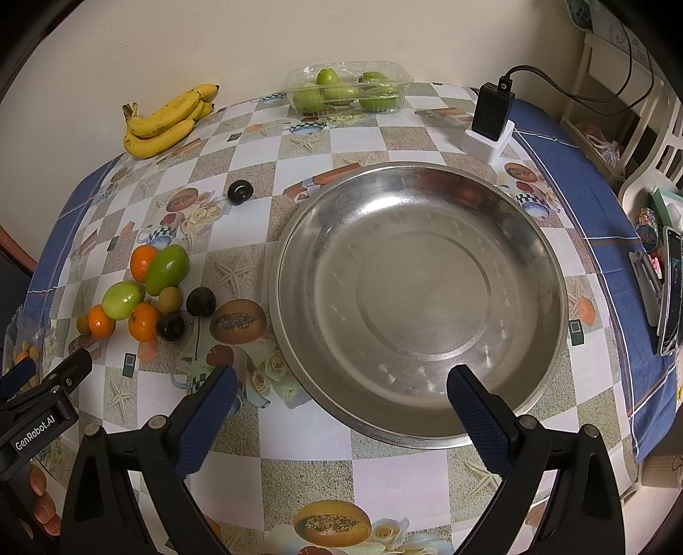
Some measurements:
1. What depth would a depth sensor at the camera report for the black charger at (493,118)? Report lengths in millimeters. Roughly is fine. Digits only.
213
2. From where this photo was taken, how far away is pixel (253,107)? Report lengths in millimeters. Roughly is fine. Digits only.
372
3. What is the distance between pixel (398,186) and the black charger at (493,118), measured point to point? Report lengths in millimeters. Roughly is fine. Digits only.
160
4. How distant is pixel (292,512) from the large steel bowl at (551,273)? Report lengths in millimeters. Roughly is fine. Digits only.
273
